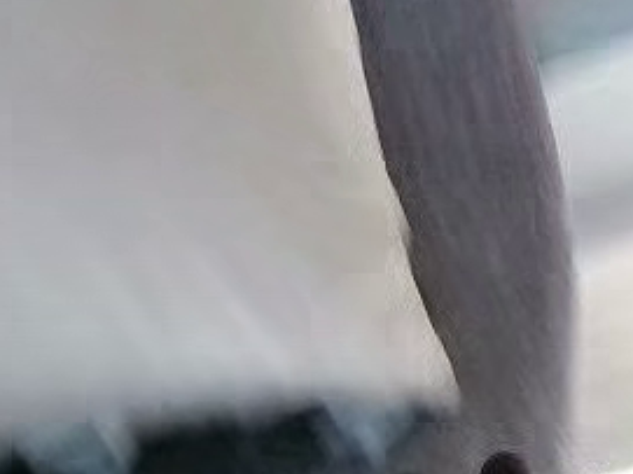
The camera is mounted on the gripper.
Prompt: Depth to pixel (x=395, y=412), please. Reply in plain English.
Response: Measured from the camera, pixel (x=395, y=412) is 353mm away.

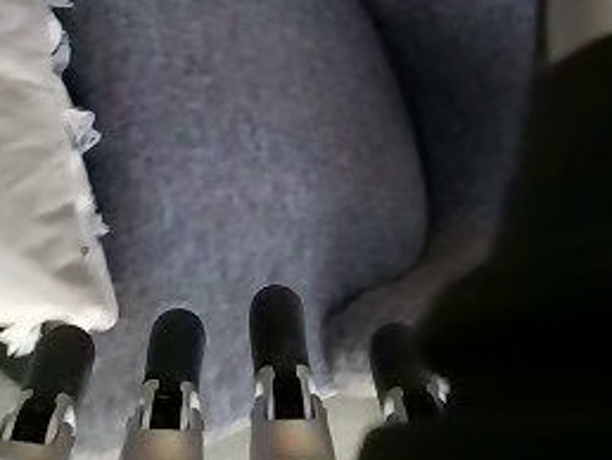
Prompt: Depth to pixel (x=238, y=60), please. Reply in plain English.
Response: Measured from the camera, pixel (x=238, y=60) is 645mm away.

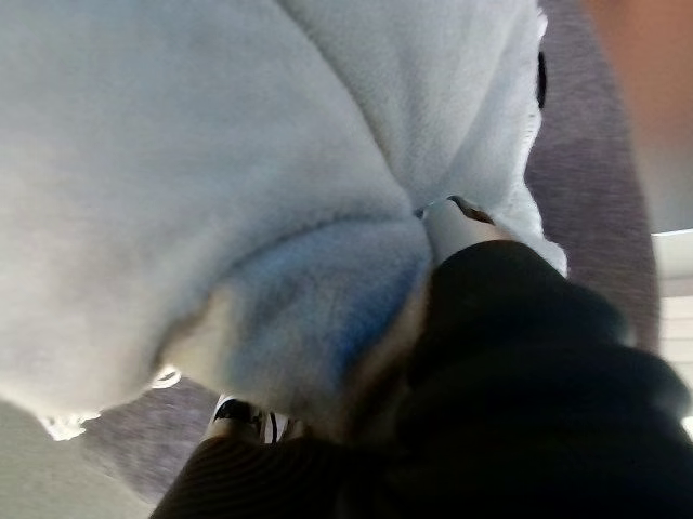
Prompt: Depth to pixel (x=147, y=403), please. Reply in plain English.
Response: Measured from the camera, pixel (x=147, y=403) is 240mm away.

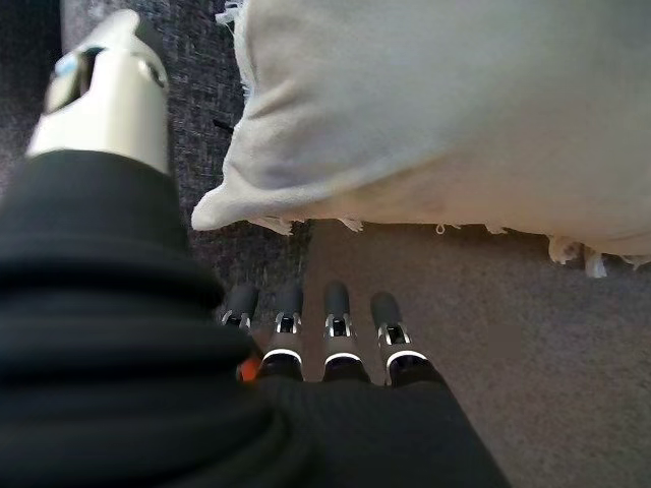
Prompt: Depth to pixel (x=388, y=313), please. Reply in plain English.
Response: Measured from the camera, pixel (x=388, y=313) is 128mm away.

